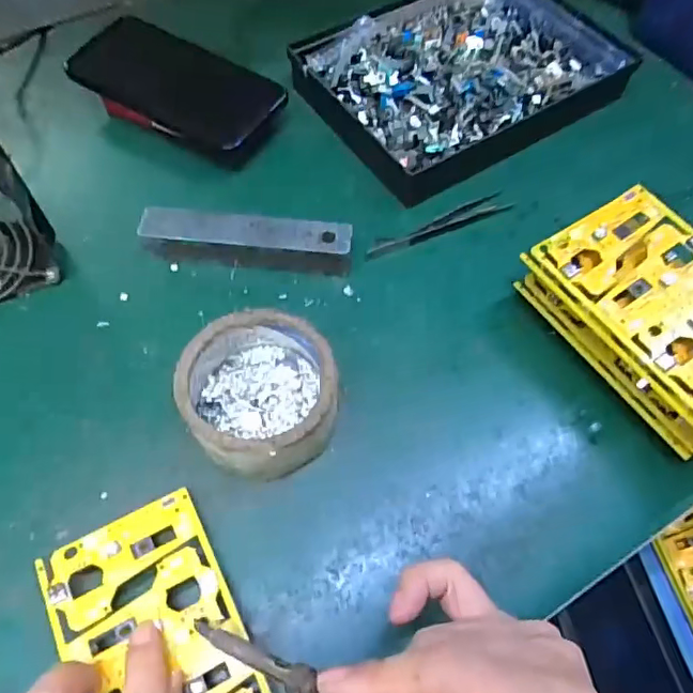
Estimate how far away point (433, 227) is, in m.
0.416
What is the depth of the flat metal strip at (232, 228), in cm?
39.6
